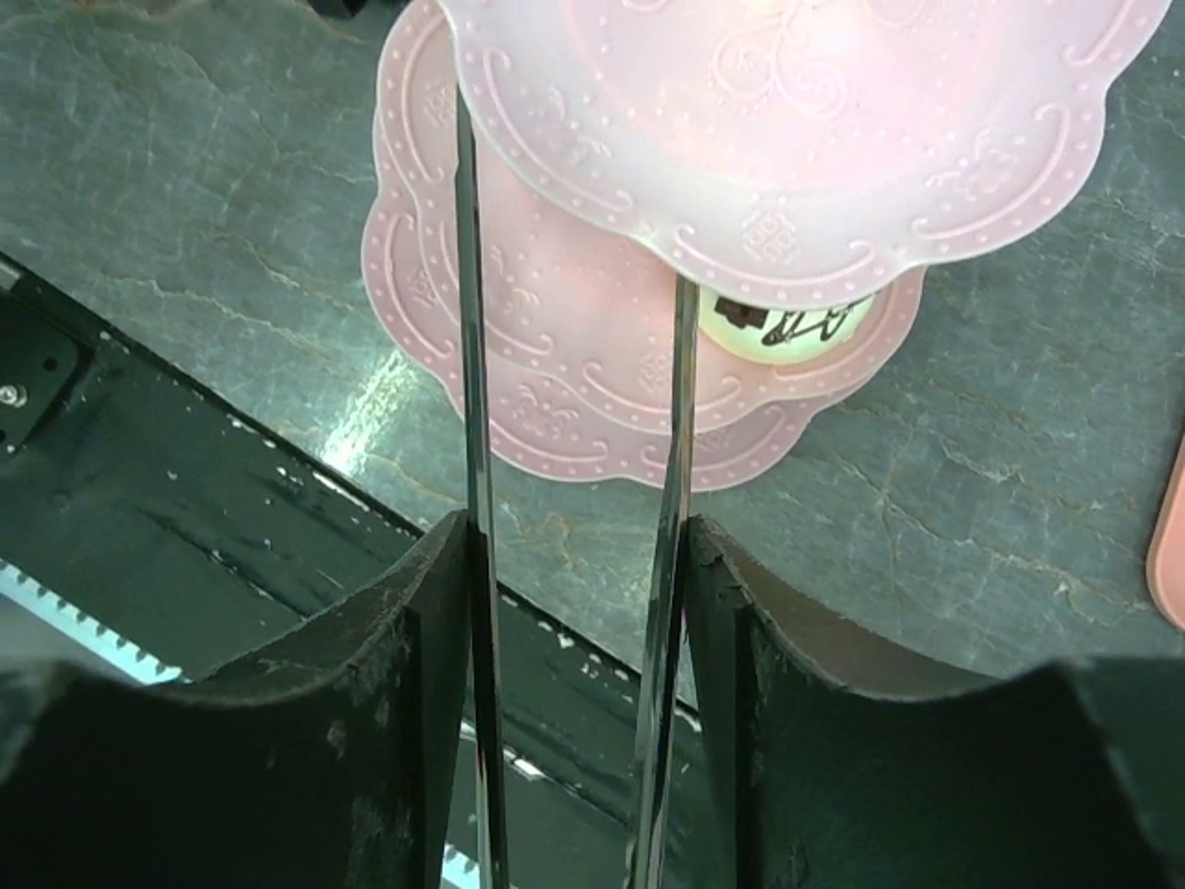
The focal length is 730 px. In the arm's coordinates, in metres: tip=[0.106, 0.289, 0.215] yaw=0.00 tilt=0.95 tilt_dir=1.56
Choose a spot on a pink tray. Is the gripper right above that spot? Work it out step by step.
Pink tray: pixel (804, 149)
Going straight down, the gripper lands at: (574, 510)
Error right in the picture ≈ 0.048 m
Error up in the picture ≈ 0.079 m
Picture right, in the arm's axes = (cos(yaw), sin(yaw)) = (cos(0.00), sin(0.00)) = (1.000, 0.000)
Picture up, in the arm's axes = (-sin(yaw), cos(yaw)) = (0.000, 1.000)
Move = error right · picture right + error up · picture up = 0.048 · (1.000, 0.000) + 0.079 · (0.000, 1.000) = (0.048, 0.079) m
Target = tip + move = (0.106, 0.289) + (0.048, 0.079) = (0.154, 0.368) m
Length of the move = √(0.048² + 0.079²) = 0.092 m
Lined up (within 0.02 m)? 0.092 ≥ 0.02, so no
